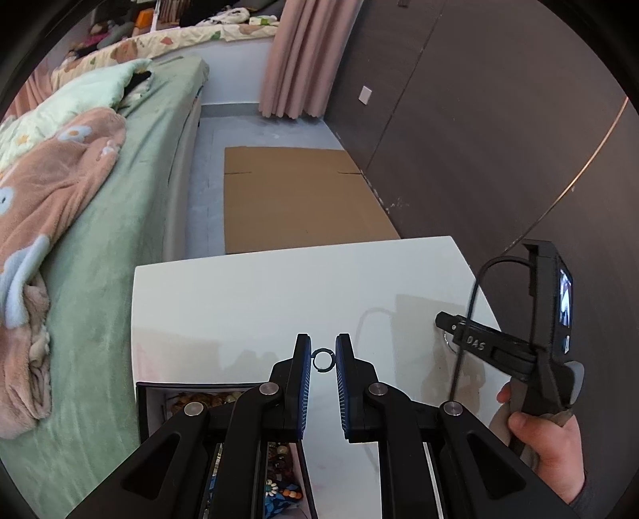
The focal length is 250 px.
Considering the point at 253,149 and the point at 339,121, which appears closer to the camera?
the point at 253,149

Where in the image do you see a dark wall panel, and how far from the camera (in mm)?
(479,140), 538 mm

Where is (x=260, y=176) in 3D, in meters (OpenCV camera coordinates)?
(-0.264, -0.439, 0.982)

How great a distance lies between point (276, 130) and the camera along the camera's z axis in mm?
1240

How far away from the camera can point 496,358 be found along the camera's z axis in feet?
0.458

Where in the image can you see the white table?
(239, 300)

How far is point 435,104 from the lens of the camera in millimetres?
643

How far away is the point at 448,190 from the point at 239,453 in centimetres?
86.1

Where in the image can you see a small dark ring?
(314,361)

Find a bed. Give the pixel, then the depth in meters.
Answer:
[120, 259], 0.211 meters

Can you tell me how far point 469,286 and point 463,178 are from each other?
518mm

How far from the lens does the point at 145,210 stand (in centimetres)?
27.4

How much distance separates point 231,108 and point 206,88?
0.750 feet

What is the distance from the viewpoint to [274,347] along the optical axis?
0.209m

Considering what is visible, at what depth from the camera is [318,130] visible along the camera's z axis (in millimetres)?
1350

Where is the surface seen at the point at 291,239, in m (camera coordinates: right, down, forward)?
(-0.104, -0.133, 0.843)

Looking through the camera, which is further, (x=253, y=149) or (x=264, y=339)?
(x=253, y=149)

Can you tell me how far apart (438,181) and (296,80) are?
1.006 metres

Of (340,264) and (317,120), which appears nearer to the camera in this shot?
(340,264)

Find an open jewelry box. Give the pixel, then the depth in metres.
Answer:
(159,399), 0.132 metres

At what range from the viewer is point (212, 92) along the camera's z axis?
3.485ft

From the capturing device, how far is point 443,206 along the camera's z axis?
2.429 ft
